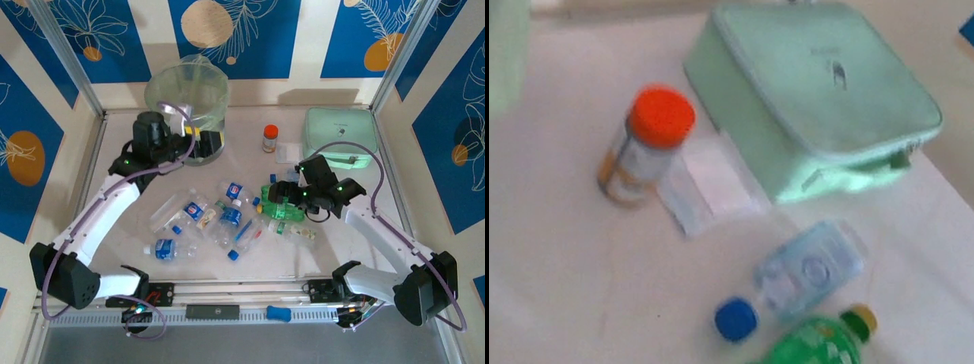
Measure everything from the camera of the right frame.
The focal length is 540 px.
Prompt: For the next grasp on the orange-capped jar at (x=648, y=143), shift left or shift right?
Response: left

Prompt: Report the depth value at the orange-capped jar at (x=648, y=143). Round it.
Response: roughly 42 cm

